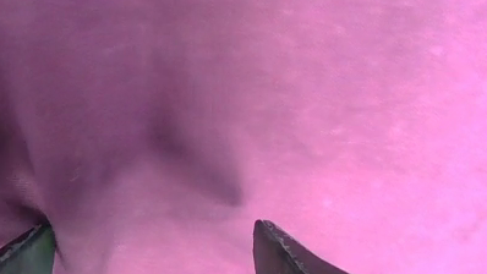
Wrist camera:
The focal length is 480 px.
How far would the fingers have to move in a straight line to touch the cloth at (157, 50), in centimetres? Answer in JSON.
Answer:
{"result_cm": 5.9}
